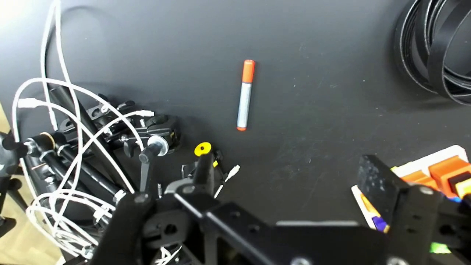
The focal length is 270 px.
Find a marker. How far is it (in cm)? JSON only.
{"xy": [249, 63], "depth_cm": 47.2}
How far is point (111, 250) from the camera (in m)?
0.08
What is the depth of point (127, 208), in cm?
10.2
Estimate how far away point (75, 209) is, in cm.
57.1
